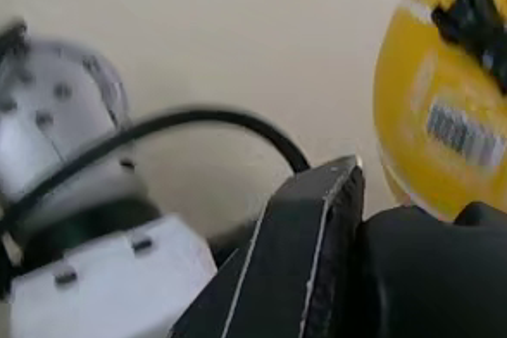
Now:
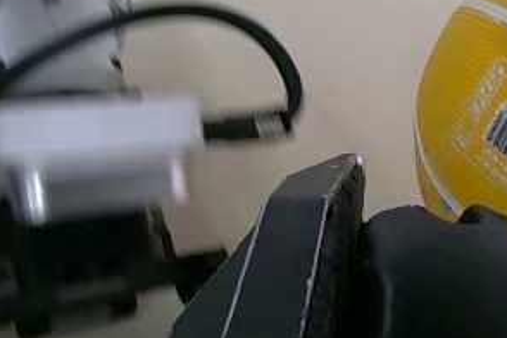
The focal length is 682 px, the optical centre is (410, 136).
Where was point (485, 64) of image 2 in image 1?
[417, 62]
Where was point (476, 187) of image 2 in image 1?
[428, 176]
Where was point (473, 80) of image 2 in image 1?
[409, 78]
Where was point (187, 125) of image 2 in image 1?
moved
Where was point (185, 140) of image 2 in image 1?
moved
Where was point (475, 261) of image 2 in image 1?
on the gripper
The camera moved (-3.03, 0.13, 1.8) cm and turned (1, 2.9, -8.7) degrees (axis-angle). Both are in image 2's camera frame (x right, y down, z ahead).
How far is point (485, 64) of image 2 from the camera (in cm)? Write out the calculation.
Match in image 1: (417, 62)
Lens distortion: small
Corrected for the turn = (417, 62) rotated by (-1, -2.9, 8.7) degrees = (393, 73)
Shift in x = 393 - 485 = -92 px
Pixels from centre = 393 - 410 = -17 px
Depth = (focal length · move right - pixels from centre · move ahead) / shift = (682 · (-3.03) - (-17) · 1.8) / (-92) = (-2066.46 - (-30.6)) / (-92) = -2035.86 / (-92) = 22.1 cm
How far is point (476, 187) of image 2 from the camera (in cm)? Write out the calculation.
Match in image 1: (428, 176)
Lens distortion: small
Corrected for the turn = (428, 176) rotated by (-1, -2.9, 8.7) degrees = (386, 188)
Shift in x = 386 - 476 = -90 px
Pixels from centre = 386 - 410 = -24 px
Depth = (focal length · move right - pixels from centre · move ahead) / shift = (682 · (-3.03) - (-24) · 1.8) / (-90) = (-2066.46 - (-43.2)) / (-90) = -2023.26 / (-90) = 22.5 cm
